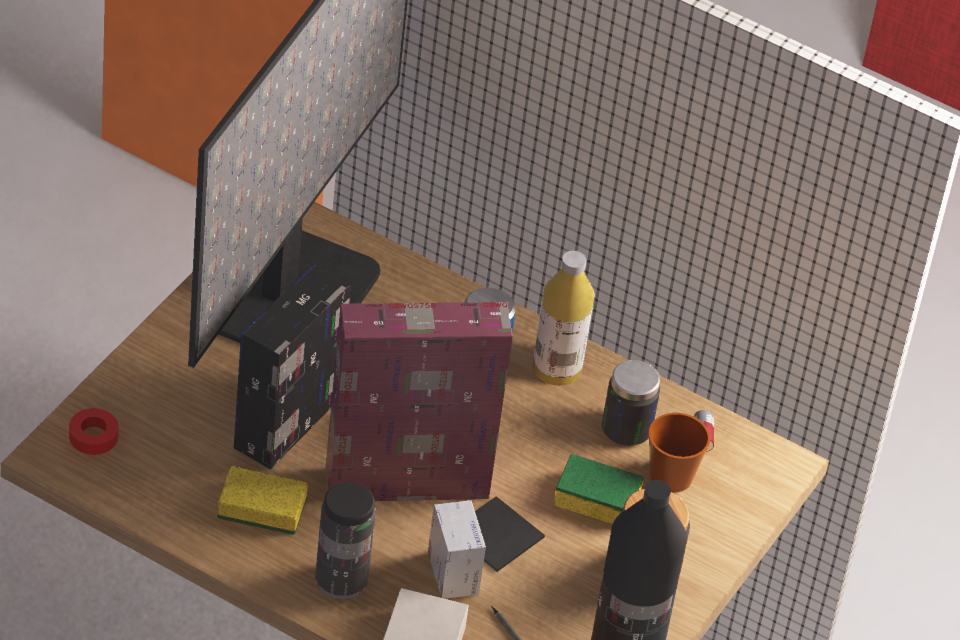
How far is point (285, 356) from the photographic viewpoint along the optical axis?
422.6cm

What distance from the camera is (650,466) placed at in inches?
172.79

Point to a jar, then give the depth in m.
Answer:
(345, 540), 4.137 m

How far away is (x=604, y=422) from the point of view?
4436 mm

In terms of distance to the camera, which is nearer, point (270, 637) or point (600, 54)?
point (600, 54)

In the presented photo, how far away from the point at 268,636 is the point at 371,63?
3.301 ft

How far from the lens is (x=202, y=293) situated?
165.14 inches

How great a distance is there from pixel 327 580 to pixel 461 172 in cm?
77.9

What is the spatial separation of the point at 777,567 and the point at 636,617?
0.86 meters

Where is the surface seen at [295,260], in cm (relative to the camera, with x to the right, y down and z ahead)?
(-24.0, -7.7, 454.4)

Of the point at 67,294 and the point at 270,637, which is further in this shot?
the point at 67,294

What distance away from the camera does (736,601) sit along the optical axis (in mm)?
4993

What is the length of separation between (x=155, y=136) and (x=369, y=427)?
5.210 ft

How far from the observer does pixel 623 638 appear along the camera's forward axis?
4.10 m

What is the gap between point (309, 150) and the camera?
4389 millimetres

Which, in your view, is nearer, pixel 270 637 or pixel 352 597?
pixel 352 597

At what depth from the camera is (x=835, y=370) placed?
4599 mm

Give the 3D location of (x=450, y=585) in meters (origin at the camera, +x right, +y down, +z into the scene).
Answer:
(-0.036, 0.321, 4.221)
